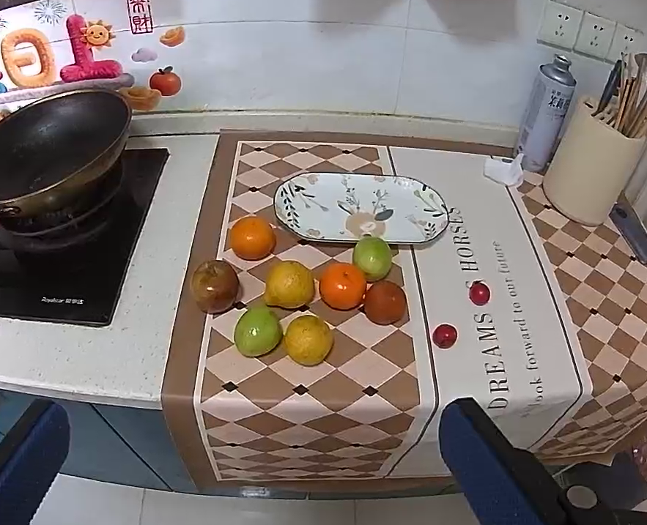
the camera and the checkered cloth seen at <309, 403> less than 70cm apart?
yes
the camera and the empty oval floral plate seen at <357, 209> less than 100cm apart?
yes
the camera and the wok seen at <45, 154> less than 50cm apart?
no
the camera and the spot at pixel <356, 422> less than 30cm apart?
no
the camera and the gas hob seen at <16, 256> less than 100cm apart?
yes
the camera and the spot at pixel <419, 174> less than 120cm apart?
yes
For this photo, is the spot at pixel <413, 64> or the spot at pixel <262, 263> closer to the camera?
spot at pixel <262, 263>
